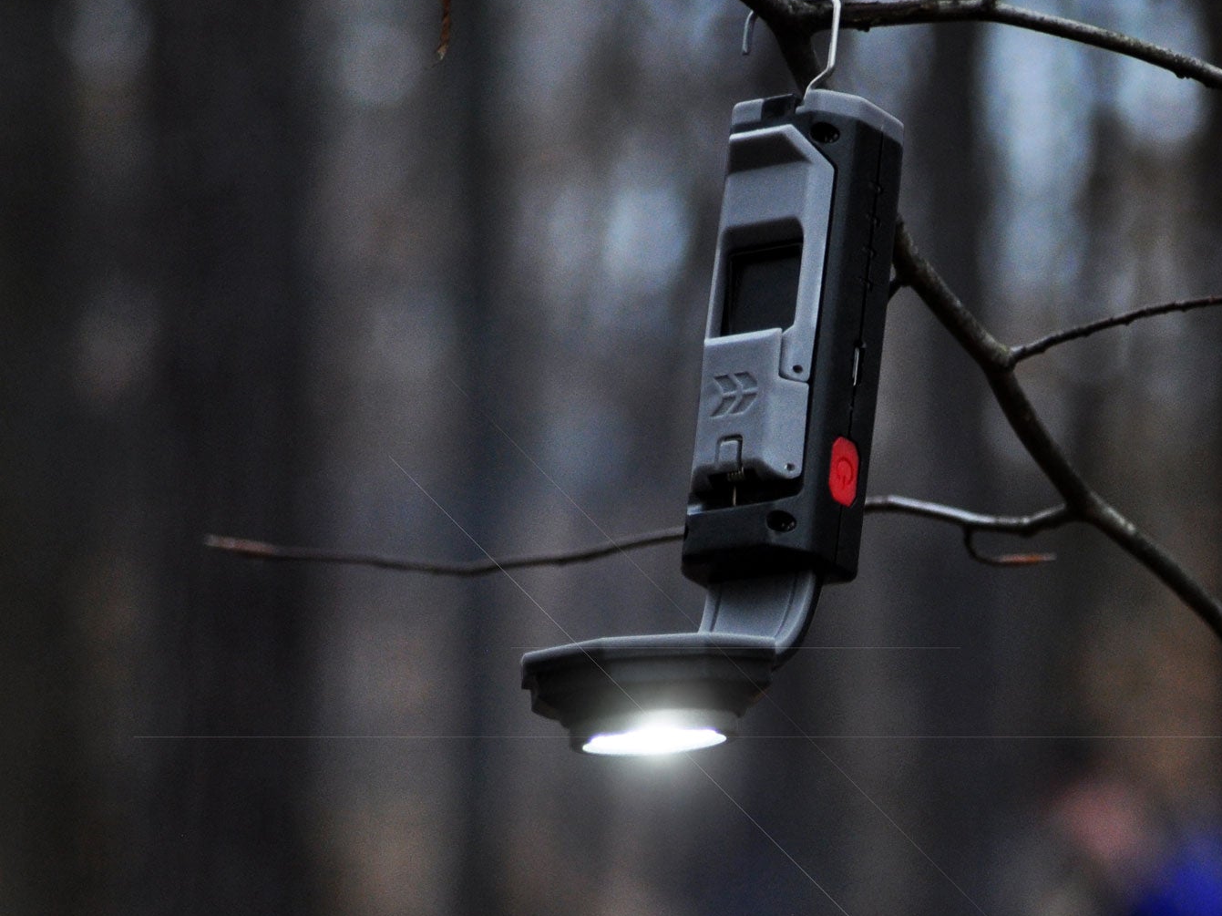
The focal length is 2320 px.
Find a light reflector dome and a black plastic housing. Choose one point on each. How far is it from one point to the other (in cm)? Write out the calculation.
Light reflector dome: pixel (656, 735), depth: about 53.8 cm
Black plastic housing: pixel (833, 369), depth: about 56.5 cm
Gap in the image plane: about 9.4 cm
Depth gap = 56.5 - 53.8 = 2.7 cm
Straight-line distance = sqrt(gap in the image plane^2 + depth gap^2) = sqrt(9.4^2 + 2.7^2) = 9.8 cm
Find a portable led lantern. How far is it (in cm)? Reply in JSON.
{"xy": [762, 426], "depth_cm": 55.3}
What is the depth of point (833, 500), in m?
0.557
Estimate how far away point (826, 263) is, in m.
0.574
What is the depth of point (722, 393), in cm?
56.3
